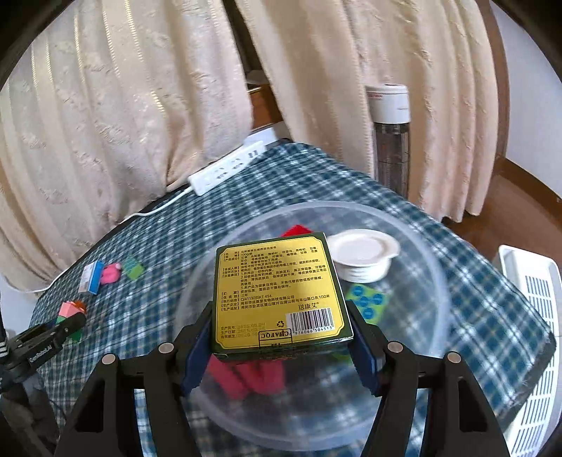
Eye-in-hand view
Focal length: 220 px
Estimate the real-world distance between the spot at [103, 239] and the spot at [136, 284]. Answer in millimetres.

365

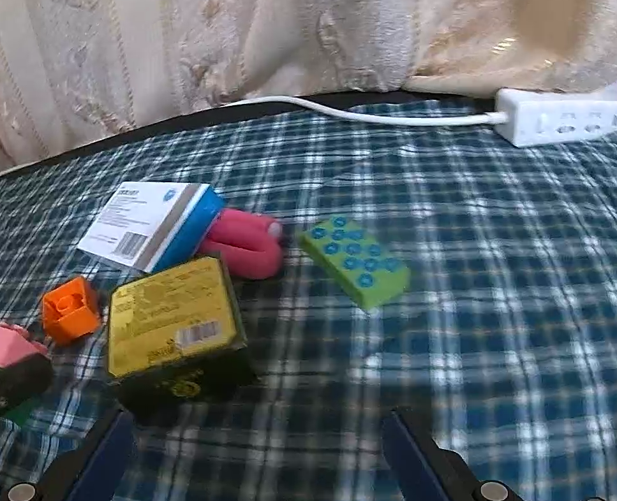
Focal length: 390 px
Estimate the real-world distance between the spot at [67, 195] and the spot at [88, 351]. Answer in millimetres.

240

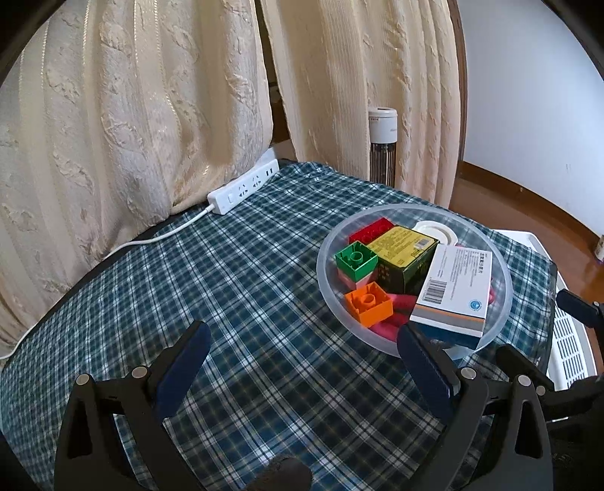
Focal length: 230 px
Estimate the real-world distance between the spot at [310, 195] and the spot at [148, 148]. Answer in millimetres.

316

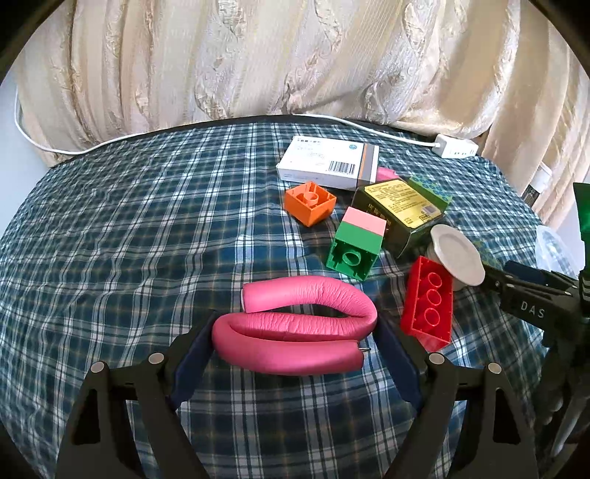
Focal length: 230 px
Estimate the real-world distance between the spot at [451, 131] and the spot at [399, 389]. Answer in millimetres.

485

